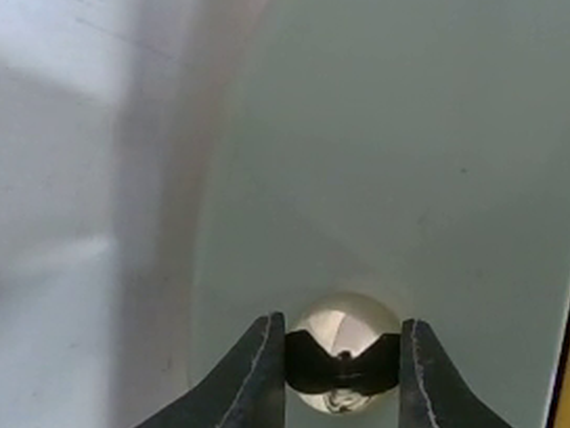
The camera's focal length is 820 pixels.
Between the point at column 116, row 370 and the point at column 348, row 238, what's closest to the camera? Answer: The point at column 348, row 238 sits closer.
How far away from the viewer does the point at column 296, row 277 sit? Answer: I'd estimate 150 mm.
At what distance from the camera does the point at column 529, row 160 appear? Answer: 129 mm.
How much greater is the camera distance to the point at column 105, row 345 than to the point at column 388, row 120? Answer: That's about 46 mm.
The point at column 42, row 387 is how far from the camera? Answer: 167 mm or so.
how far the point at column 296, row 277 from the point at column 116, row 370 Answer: Roughly 60 mm.
